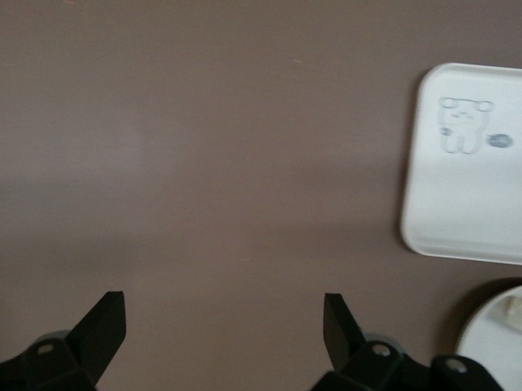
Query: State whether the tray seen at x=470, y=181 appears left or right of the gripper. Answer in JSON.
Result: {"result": "right"}
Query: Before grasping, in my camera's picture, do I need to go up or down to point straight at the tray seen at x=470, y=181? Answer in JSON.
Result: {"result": "up"}
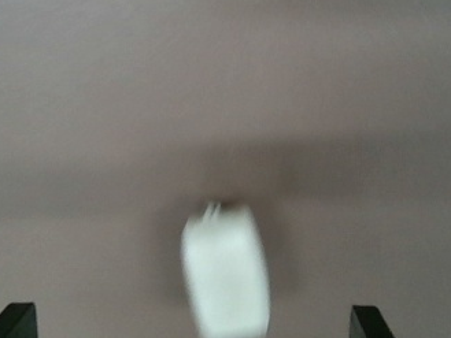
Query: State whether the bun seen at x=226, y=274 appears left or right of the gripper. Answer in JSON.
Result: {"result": "right"}
